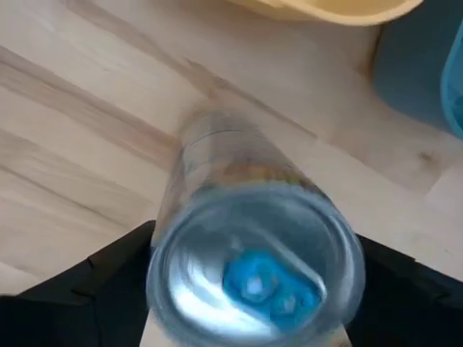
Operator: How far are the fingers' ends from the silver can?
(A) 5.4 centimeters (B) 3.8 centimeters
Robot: (B) 3.8 centimeters
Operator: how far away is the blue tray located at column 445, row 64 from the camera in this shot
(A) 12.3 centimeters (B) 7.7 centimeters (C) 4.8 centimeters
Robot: (A) 12.3 centimeters
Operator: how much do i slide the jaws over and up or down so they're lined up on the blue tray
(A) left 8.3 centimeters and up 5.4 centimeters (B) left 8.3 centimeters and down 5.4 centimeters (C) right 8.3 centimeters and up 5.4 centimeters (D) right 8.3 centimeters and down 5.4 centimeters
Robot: (C) right 8.3 centimeters and up 5.4 centimeters
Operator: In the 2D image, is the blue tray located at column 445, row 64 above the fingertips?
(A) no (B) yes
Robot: (B) yes
